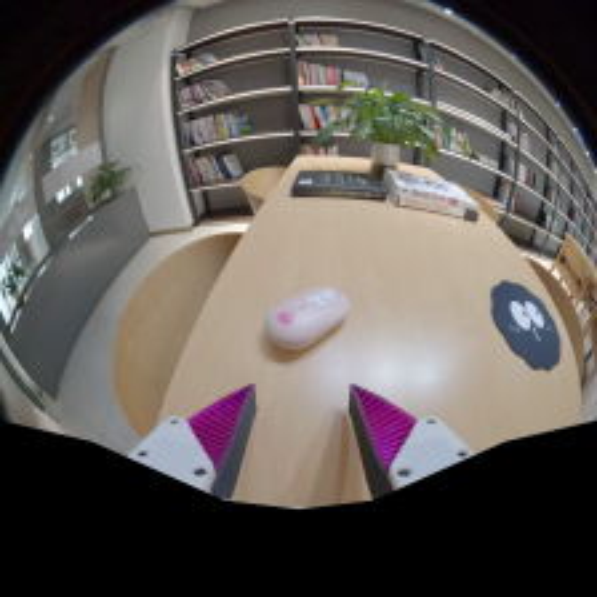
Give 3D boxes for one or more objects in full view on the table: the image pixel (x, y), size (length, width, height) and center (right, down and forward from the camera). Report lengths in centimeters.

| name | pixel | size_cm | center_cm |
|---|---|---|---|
| pink computer mouse | [305, 318] | [9.7, 5.0, 3.5] | [1.3, 2.4, 25.6] |

